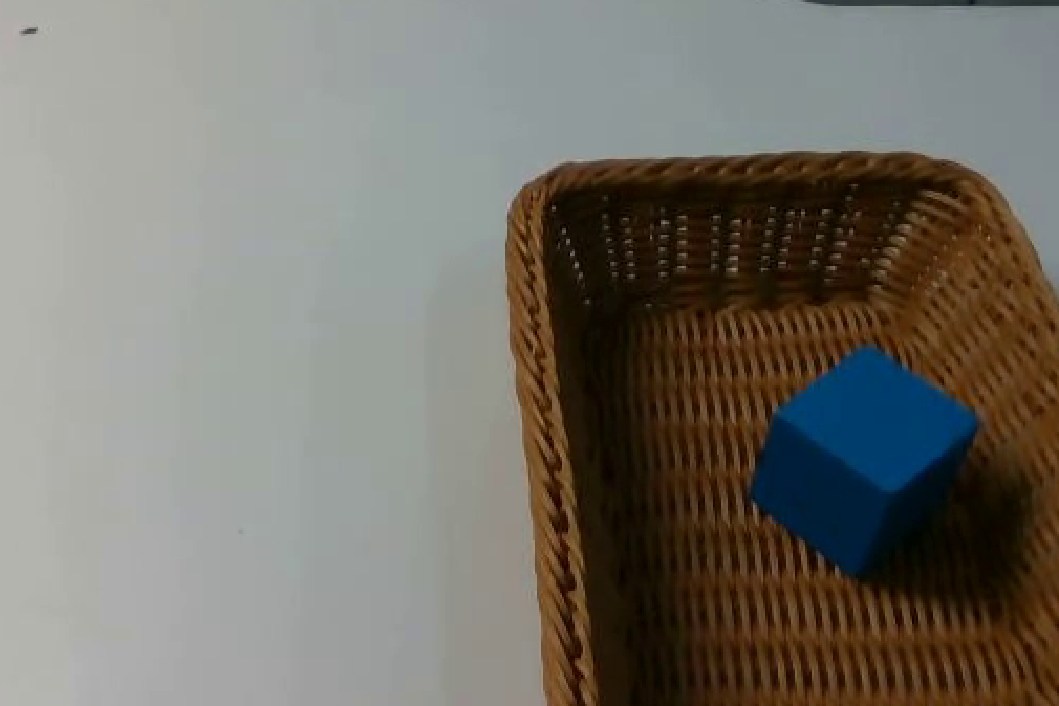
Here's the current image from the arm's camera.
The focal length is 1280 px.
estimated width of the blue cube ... 3in.
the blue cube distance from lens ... 17in.
